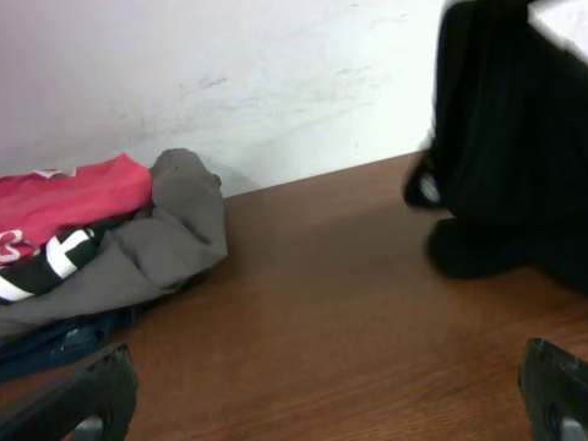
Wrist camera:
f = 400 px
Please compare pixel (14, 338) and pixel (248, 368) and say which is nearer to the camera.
pixel (248, 368)
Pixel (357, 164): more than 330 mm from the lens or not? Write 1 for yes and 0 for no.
1
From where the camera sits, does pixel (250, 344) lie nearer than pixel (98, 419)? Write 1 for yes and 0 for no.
0
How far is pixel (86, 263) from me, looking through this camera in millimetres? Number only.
376
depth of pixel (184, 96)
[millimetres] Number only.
563
